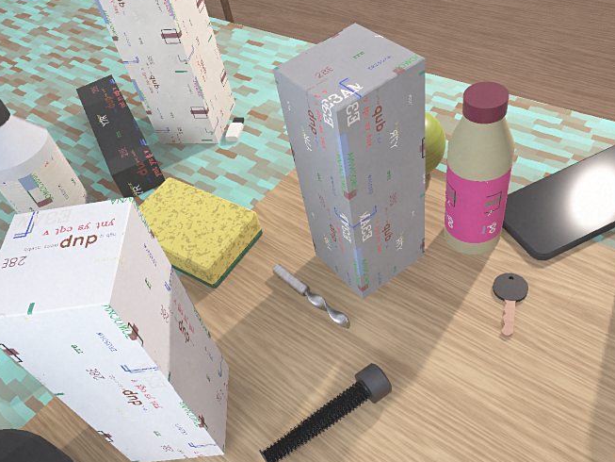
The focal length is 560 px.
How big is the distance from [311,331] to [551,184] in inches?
9.99

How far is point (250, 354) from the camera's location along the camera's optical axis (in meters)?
0.45

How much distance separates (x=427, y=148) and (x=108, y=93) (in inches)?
15.42

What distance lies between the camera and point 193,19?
56.0 centimetres

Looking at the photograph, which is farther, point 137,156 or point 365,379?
point 137,156

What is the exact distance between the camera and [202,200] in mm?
532

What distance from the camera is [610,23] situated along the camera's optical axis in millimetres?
1762

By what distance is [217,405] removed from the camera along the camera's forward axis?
0.40 metres

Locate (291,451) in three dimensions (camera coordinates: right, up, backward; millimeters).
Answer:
(-11, -152, -385)

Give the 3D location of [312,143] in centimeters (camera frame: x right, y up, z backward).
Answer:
(0.3, 5.8, -37.5)

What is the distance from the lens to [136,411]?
0.34 meters

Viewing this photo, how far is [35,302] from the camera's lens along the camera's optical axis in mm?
259

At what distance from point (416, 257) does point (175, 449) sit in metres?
0.24

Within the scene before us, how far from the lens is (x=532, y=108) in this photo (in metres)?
0.59

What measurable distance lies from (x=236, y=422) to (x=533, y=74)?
1.55 m

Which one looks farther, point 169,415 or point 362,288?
point 362,288
